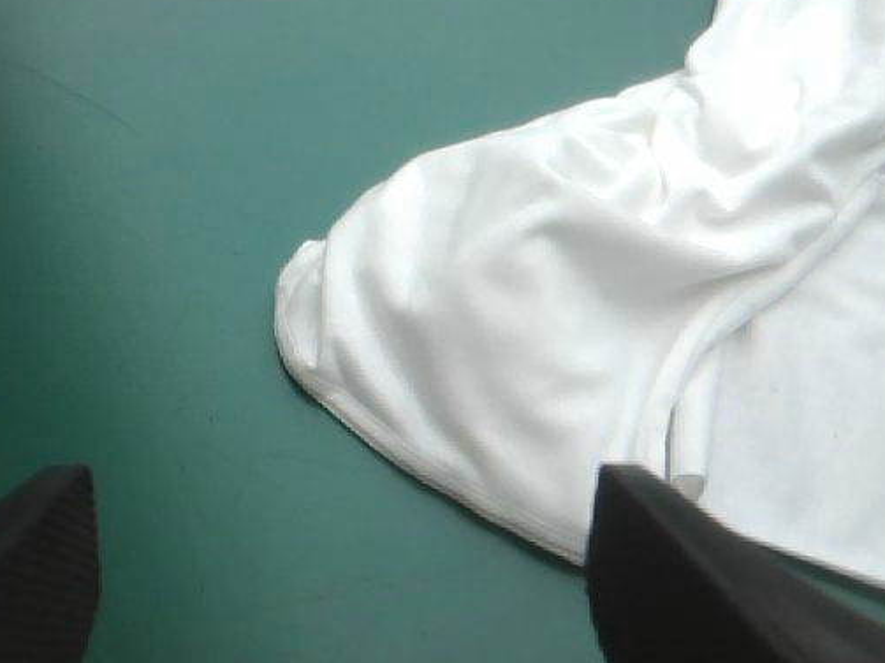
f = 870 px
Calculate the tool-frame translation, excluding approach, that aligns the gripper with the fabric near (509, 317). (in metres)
Right by 0.054 metres, down by 0.033 metres
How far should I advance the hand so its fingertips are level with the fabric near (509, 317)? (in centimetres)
15.5 centimetres
